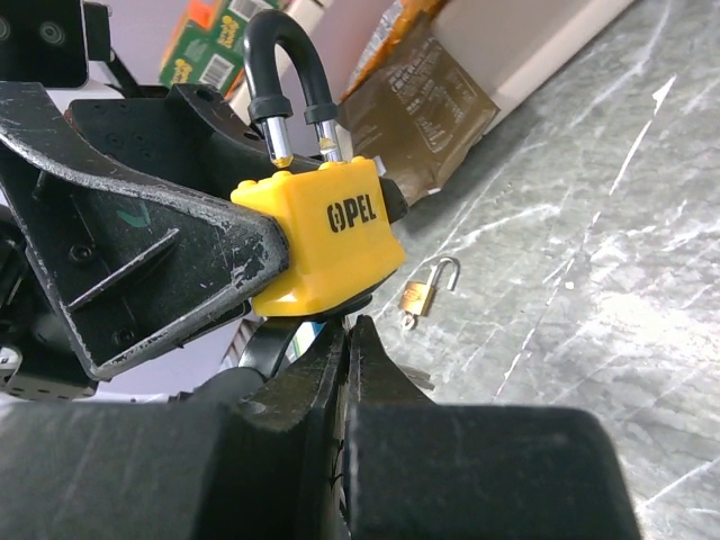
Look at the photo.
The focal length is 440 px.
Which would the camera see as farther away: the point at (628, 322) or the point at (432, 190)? The point at (432, 190).
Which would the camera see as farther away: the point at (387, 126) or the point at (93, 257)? The point at (387, 126).
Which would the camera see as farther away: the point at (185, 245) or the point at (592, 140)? The point at (592, 140).
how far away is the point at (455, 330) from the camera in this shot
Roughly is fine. About 16 in.
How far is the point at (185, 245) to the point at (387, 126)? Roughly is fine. About 18 in.
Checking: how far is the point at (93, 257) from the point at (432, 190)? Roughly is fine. About 14 in.
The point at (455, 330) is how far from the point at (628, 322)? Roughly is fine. About 6 in.
